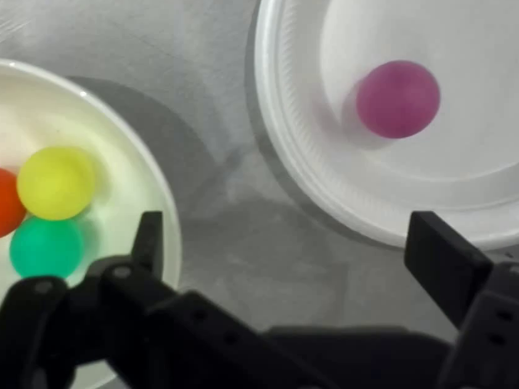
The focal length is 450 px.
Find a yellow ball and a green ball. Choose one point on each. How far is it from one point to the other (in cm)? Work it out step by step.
Yellow ball: at (57, 184), depth ~ 23.8 cm
Green ball: at (47, 247), depth ~ 24.6 cm
Gap across the image ~ 3.6 cm
Depth gap = 24.6 - 23.8 = 0.8 cm
Distance = sqrt(gap across the image**2 + depth gap**2) = sqrt(3.6**2 + 0.8**2) = 3.7 cm
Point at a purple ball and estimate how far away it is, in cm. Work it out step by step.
Pixel: (399, 100)
Edge pixels: (397, 60), (397, 139)
Size in the image = 139 - 60 = 79 px
Actual size ~ 4.0 cm
Depth = focal length * actual size / size in the image = 450 * 4.0 / 79 = 22.8 cm
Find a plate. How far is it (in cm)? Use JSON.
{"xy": [495, 37], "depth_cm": 24.3}
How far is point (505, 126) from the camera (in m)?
0.259
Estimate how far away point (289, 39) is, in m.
0.231
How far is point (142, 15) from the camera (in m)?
0.244
